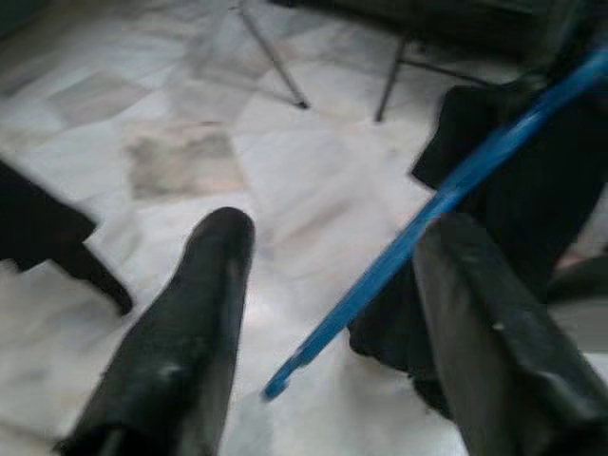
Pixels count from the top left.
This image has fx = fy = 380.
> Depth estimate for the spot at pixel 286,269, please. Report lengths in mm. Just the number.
935
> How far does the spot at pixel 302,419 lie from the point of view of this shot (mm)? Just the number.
750
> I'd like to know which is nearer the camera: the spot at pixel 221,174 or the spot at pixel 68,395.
spot at pixel 68,395
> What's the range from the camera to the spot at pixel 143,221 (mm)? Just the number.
1022
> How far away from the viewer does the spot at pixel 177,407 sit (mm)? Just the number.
61
